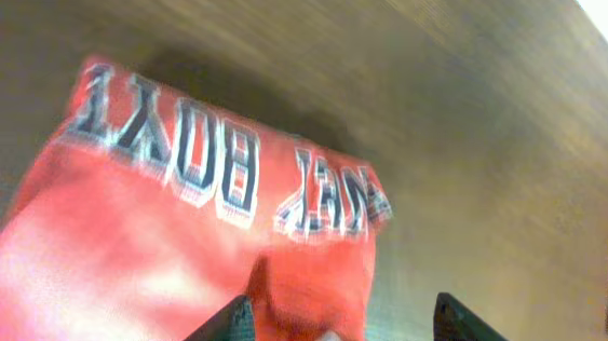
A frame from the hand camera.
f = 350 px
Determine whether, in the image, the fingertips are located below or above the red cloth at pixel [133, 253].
Below.
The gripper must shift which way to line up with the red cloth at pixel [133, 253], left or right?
Left.
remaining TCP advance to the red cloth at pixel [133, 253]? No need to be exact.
0.05 m forward.
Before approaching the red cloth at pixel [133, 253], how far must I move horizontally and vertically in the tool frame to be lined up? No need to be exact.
0.09 m left / 0.02 m down.
